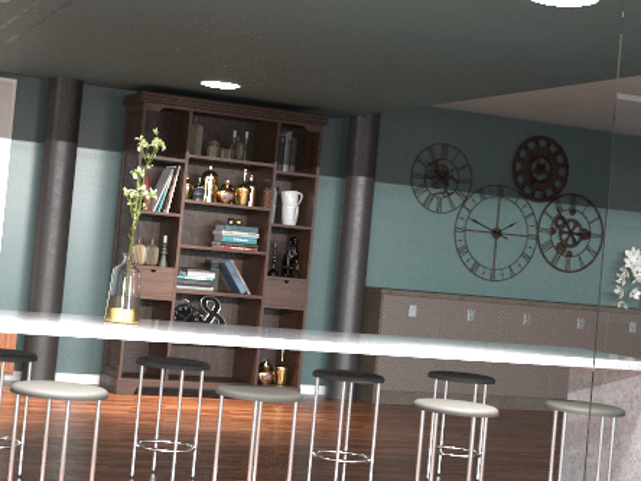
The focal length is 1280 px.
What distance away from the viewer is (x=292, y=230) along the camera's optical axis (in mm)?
9138

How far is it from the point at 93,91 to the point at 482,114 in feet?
10.1

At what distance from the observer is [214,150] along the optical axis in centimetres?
867

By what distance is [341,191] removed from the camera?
31.1 feet

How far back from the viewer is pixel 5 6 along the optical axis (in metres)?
5.83

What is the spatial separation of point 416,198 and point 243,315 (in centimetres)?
170

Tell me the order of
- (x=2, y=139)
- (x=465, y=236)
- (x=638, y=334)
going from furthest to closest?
(x=465, y=236) → (x=2, y=139) → (x=638, y=334)

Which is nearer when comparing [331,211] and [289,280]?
[289,280]

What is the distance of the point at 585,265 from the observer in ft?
34.0

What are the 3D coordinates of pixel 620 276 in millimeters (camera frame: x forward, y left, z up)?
(3371, -780, -93)

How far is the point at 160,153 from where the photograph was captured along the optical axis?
8.82 m

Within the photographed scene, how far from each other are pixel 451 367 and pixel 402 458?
273 centimetres

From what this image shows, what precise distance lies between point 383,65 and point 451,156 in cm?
327

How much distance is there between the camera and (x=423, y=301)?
30.6 ft

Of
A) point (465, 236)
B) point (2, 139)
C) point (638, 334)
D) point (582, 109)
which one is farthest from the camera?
point (465, 236)

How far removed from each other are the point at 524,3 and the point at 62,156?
14.2 ft

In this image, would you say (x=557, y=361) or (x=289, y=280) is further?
(x=289, y=280)

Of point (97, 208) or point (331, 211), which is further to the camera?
point (331, 211)

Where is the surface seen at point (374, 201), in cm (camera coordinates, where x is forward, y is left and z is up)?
(959, -40, 29)

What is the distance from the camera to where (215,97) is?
28.7 ft

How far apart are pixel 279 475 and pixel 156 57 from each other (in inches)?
98.4

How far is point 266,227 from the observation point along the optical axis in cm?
874

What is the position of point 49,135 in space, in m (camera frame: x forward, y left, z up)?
(8.38, 1.79, 0.70)
